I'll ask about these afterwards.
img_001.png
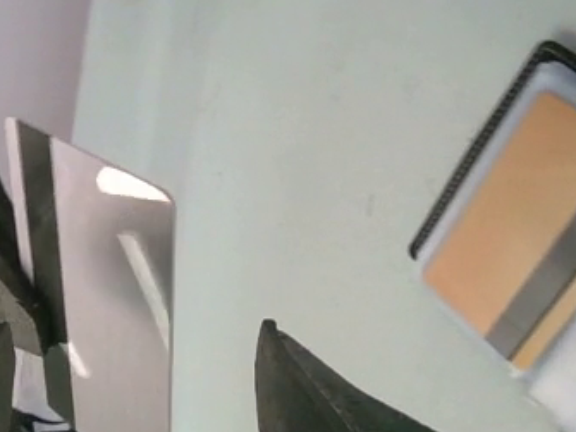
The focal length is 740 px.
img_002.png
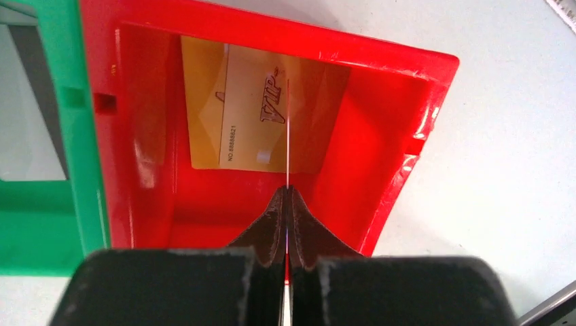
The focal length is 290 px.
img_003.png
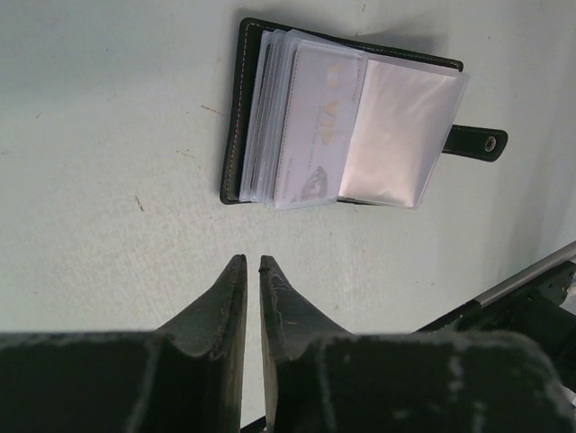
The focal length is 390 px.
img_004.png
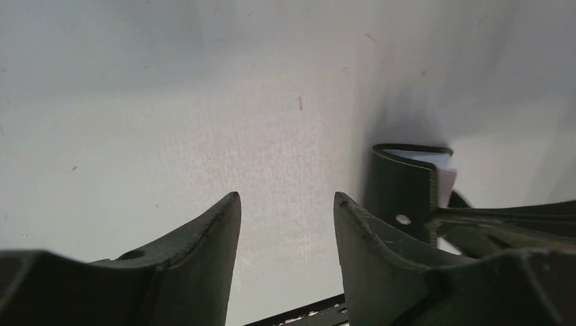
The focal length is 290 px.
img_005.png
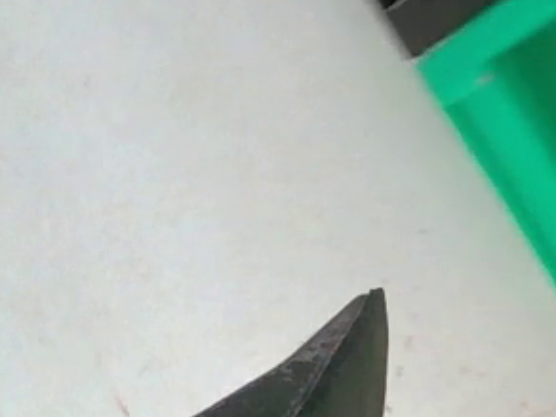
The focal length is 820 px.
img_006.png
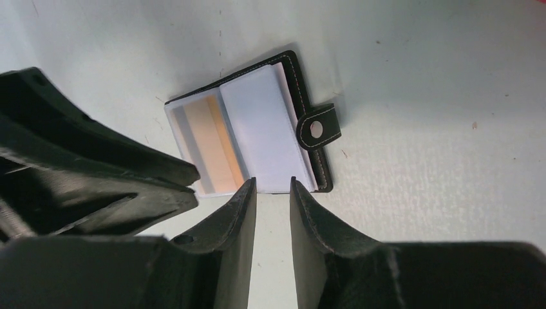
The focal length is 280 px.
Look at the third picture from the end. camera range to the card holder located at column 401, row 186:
215 mm
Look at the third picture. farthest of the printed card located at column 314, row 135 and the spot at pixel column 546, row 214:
the spot at pixel column 546, row 214
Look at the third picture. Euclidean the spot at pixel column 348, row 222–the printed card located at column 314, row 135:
94 mm
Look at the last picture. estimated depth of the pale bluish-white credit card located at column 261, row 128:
209 mm
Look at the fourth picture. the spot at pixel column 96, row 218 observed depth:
203 mm
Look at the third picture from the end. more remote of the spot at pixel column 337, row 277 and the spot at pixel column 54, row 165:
the spot at pixel column 337, row 277
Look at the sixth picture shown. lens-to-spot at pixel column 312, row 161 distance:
199 mm
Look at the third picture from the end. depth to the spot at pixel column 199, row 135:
197 mm
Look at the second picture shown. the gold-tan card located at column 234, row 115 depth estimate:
175 mm
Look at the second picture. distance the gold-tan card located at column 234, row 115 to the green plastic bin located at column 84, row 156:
87 mm
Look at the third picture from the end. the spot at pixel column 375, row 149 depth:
238 mm
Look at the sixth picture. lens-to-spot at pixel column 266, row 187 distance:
232 mm
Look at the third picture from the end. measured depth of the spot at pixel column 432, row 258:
67 mm
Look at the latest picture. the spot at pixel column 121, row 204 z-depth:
160 mm
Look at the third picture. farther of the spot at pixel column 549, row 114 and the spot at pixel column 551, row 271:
the spot at pixel column 551, row 271
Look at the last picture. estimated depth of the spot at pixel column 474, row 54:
134 mm
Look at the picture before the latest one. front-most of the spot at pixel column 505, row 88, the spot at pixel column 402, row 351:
the spot at pixel column 505, row 88
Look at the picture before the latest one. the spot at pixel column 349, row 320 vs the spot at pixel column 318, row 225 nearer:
the spot at pixel column 349, row 320
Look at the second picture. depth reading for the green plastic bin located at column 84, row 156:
102 mm
